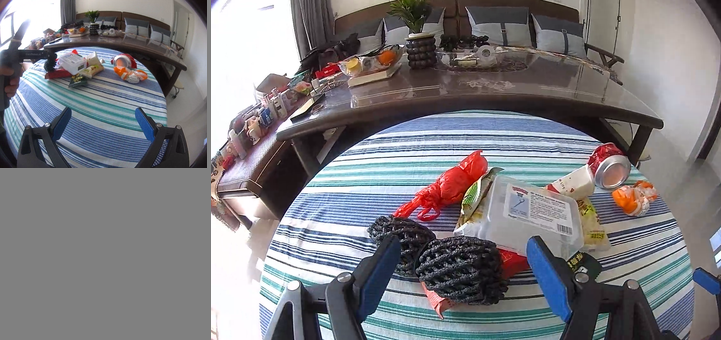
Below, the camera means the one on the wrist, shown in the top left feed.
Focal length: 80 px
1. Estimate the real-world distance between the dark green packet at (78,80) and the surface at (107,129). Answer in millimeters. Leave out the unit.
156
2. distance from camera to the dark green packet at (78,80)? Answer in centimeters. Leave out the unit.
22.6
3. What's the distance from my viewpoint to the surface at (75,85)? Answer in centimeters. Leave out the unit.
21.1
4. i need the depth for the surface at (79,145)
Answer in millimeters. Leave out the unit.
114
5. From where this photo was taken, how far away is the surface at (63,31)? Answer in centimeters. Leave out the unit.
136.2
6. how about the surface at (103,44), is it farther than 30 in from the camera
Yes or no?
no
